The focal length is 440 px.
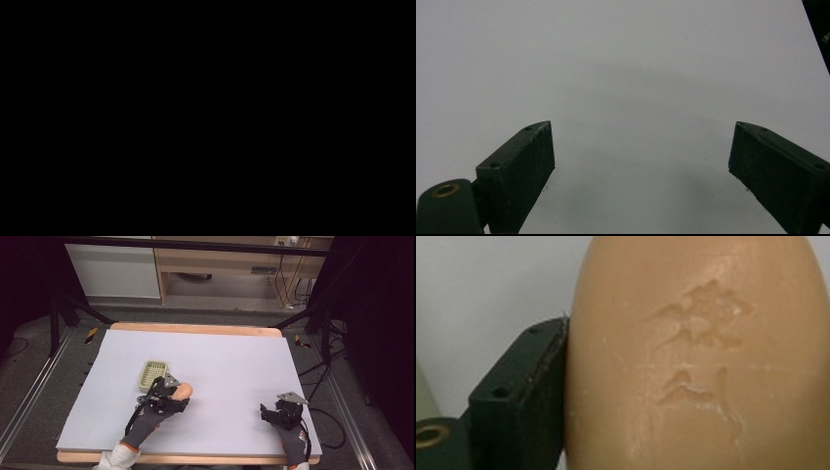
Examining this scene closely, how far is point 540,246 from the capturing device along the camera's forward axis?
197 millimetres

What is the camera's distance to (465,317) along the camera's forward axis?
187 mm

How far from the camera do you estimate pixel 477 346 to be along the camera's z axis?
0.18 m

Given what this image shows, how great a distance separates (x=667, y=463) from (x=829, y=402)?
1.23 inches

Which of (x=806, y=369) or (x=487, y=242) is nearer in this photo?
(x=806, y=369)

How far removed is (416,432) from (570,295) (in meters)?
0.12

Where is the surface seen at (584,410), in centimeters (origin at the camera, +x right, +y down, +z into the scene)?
(-0.7, 1.0, 8.0)

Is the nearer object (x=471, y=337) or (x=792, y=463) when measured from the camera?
(x=792, y=463)

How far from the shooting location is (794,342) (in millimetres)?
76

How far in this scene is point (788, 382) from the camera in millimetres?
74

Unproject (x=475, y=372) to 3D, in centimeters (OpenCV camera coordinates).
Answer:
(-5.7, 0.7, 17.7)

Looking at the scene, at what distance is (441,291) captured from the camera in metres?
0.19

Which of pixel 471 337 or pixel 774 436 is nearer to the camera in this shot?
pixel 774 436

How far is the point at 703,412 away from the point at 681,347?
12 millimetres

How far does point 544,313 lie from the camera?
0.606 feet

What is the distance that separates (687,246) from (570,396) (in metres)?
0.04

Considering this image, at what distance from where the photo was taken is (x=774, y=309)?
77 millimetres

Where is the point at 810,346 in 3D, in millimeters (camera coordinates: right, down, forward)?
(34, -1, 77)

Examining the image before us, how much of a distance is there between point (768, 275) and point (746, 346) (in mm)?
15

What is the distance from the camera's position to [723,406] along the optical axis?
73 mm
